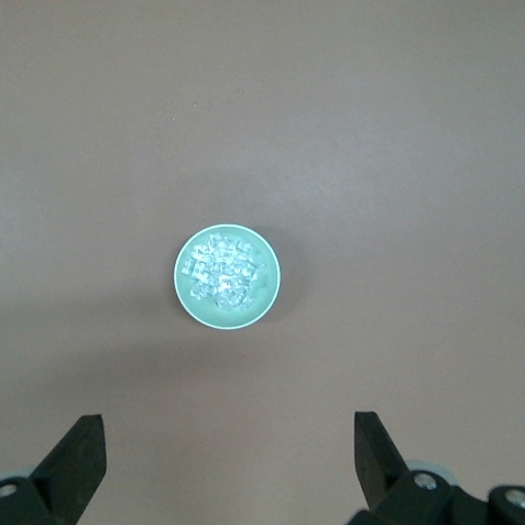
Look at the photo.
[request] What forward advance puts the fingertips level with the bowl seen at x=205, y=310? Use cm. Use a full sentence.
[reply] Counting only the direction the gripper points, the bowl seen at x=205, y=310 is ahead of the jaw tips by 40.0 cm.
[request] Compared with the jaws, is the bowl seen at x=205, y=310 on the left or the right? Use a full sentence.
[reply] Compared with the jaws, the bowl seen at x=205, y=310 is off to the left.
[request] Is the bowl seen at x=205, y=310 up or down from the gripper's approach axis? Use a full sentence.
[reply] For pointing at the bowl seen at x=205, y=310, the required vertical shift in the tool frame is down.
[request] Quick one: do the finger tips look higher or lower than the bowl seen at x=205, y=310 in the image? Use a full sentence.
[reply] The finger tips are lower in the image.
